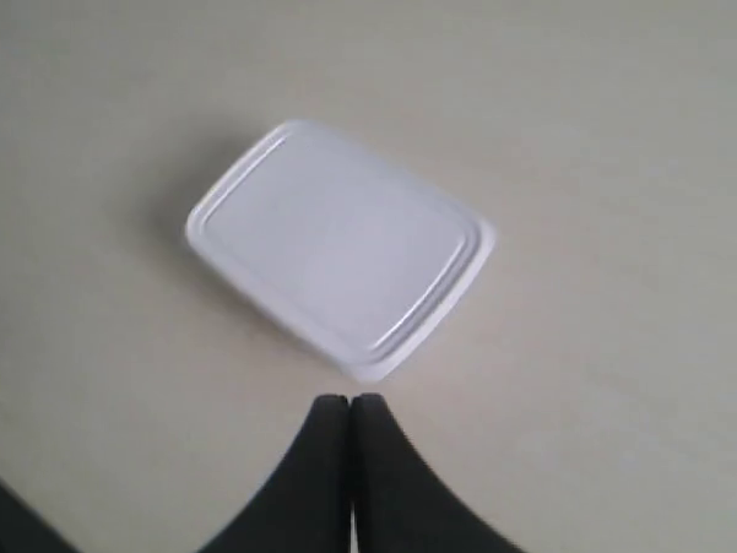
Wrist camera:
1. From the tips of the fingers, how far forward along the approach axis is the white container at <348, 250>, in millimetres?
285
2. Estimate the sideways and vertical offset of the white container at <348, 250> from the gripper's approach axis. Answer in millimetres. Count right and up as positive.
[6, -55]
